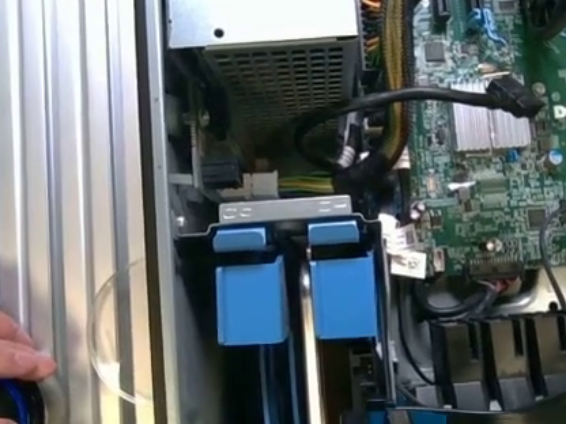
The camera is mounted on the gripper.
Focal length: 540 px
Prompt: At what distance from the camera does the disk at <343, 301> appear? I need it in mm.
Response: 176 millimeters

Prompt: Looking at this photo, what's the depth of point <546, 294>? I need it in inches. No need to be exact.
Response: 12 inches

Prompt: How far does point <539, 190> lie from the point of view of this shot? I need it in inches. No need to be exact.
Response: 12 inches

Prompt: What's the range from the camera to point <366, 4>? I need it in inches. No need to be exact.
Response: 12 inches

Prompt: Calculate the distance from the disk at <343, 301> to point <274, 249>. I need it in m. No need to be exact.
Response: 0.03 meters

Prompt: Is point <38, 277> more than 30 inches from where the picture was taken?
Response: no

